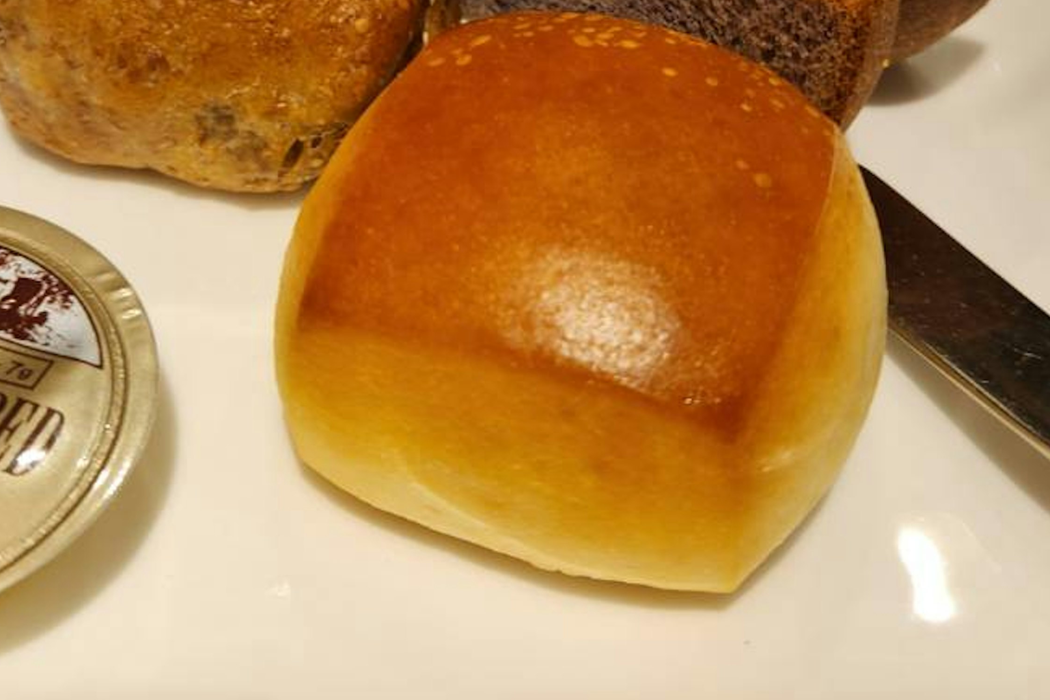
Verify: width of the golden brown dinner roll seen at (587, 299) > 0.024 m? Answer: yep
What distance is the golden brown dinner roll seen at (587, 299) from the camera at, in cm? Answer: ~18.7 cm
